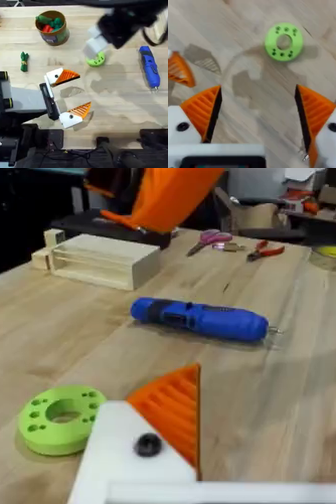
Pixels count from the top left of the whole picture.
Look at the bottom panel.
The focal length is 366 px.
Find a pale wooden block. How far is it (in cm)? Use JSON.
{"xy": [106, 259], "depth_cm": 67.7}
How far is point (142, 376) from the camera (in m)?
0.46
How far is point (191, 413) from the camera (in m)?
0.16
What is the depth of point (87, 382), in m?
0.45
